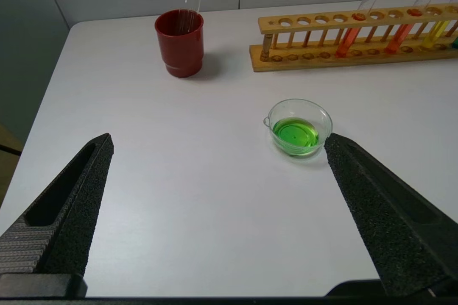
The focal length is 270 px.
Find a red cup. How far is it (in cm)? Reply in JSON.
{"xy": [180, 43], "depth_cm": 44.1}
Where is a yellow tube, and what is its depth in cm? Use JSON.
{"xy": [437, 30], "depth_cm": 46.1}
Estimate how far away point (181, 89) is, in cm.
48.9
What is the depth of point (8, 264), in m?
0.065
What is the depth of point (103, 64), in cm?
54.1
